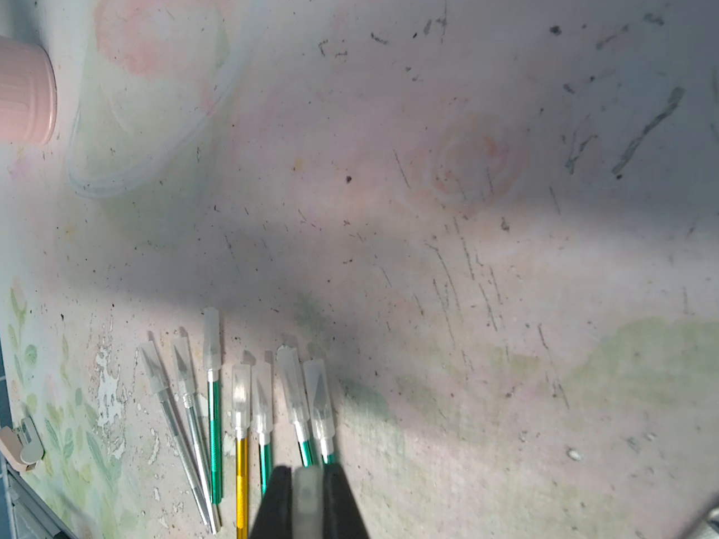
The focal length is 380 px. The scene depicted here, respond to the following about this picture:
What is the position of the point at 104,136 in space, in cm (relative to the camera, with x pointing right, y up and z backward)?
(-21.8, 10.6, -29.0)

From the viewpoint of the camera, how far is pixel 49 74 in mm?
313

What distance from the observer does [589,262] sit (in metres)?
0.154

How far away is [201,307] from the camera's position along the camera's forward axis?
0.258 metres

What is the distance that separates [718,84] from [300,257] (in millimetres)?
168

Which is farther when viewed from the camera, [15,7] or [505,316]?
[15,7]

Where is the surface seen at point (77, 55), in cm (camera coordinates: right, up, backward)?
(-24.8, 17.6, -29.4)

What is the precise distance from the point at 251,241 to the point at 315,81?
9.3 cm

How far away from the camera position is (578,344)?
16.0 centimetres

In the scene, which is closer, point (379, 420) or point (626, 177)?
point (626, 177)

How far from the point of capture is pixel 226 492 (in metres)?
0.270

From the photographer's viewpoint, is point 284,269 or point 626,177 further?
point 284,269

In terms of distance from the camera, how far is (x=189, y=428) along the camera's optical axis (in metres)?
0.284

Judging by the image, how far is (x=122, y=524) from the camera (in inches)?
14.32

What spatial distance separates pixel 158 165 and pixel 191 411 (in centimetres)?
17.4

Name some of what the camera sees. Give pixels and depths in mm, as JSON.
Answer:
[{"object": "small beige clip", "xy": [18, 442], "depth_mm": 441}]

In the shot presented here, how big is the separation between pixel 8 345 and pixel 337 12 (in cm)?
62.4

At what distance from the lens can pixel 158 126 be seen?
10.03 inches
